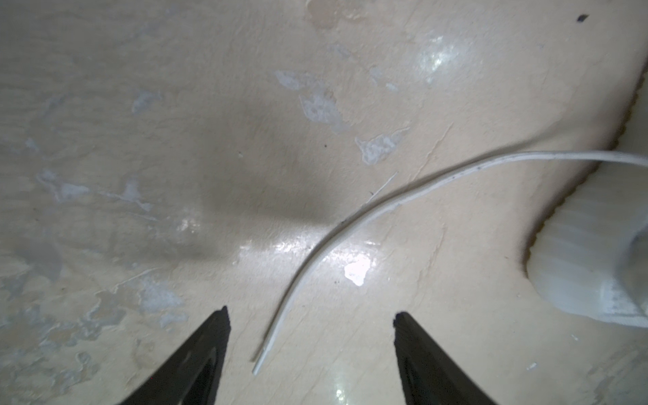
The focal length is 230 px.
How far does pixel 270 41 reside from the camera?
0.093 metres

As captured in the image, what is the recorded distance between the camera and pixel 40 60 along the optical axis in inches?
2.94

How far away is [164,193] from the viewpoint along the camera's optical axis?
0.100m

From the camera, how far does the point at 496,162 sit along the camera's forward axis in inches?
5.64

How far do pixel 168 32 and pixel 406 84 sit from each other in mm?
106

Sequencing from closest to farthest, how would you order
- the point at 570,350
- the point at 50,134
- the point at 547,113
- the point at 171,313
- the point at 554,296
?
the point at 50,134
the point at 171,313
the point at 547,113
the point at 554,296
the point at 570,350

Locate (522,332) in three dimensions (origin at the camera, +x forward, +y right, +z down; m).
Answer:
(0.211, 0.170, 0.105)

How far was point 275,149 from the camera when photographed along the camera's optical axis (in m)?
0.107

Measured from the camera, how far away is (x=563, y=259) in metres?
0.158

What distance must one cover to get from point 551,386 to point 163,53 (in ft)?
1.351

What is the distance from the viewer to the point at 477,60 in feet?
0.399

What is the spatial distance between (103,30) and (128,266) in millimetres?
93

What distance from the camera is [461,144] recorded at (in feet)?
0.443

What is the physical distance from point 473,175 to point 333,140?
93mm

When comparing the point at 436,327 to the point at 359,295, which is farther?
the point at 436,327

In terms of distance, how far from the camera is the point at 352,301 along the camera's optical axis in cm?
14.9

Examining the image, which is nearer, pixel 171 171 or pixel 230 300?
pixel 171 171

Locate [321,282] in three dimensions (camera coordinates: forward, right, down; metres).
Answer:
(0.138, -0.002, 0.044)

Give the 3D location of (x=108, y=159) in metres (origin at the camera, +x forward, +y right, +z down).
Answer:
(0.090, -0.091, -0.017)

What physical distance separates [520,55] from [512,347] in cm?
21.9

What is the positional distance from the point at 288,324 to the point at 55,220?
0.123m

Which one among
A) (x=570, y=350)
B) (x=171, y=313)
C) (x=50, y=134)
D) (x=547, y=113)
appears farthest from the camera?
(x=570, y=350)

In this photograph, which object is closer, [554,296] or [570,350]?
[554,296]
